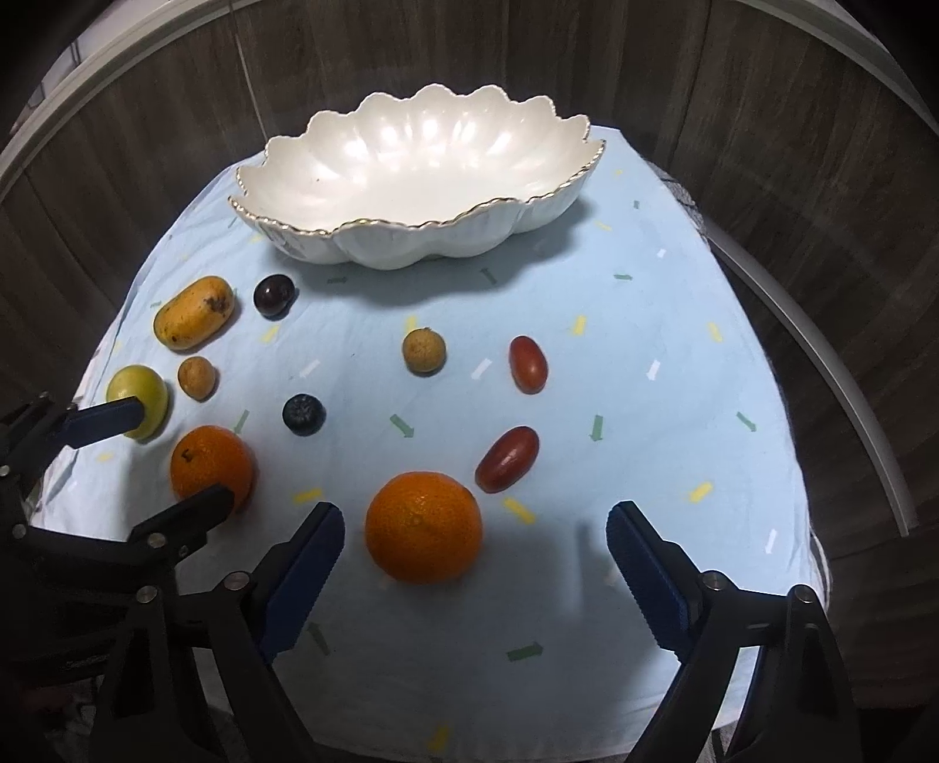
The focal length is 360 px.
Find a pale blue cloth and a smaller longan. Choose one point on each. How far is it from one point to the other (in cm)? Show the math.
Pale blue cloth: pixel (646, 329), depth ~ 19.7 cm
Smaller longan: pixel (424, 351), depth ~ 17.2 cm
Offset across the image ~ 12.9 cm
Depth offset = 19.7 - 17.2 = 2.5 cm
Total distance = sqrt(offset across the image**2 + depth offset**2) = sqrt(12.9**2 + 2.5**2) = 13.1 cm
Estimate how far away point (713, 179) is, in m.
0.300
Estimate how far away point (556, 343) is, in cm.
19.3
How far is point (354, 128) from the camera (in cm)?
27.3
